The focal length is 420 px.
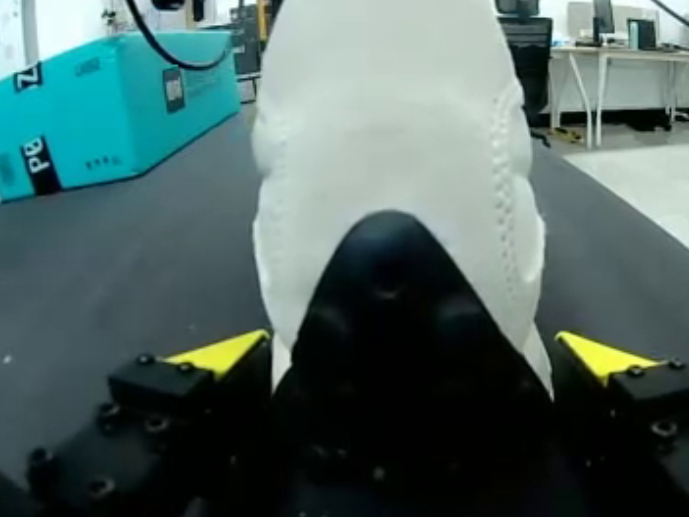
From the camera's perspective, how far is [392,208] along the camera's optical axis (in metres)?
0.068

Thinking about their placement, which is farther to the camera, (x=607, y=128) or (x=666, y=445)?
(x=607, y=128)

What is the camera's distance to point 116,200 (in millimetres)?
352

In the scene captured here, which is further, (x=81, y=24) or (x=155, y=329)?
(x=81, y=24)

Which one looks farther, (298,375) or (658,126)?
(658,126)

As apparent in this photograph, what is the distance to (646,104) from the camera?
2.796m

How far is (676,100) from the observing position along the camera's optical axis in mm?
2712

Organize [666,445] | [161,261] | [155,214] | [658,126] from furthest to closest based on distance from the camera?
[658,126] > [155,214] > [161,261] > [666,445]

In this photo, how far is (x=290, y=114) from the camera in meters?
0.070

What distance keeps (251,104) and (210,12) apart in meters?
2.215

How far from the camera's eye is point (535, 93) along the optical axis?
2163 mm

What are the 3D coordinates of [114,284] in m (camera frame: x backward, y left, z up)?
(-0.211, 0.133, -0.019)

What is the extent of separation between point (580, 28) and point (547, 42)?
45.30 inches

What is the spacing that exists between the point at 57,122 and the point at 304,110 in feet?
1.528

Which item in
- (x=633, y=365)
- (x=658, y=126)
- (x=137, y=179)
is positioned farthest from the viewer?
(x=658, y=126)

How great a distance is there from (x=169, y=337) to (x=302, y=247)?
12.1cm

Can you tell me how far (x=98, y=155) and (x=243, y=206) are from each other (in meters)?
0.242

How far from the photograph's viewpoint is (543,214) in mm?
218

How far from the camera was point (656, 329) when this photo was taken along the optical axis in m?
0.121

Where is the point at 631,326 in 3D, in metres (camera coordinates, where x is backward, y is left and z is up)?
(-0.127, -0.105, -0.030)

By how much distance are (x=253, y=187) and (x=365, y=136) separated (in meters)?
0.274

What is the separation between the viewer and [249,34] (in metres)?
2.540

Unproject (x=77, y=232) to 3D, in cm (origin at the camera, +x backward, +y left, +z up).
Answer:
(-29.3, 22.5, 1.2)
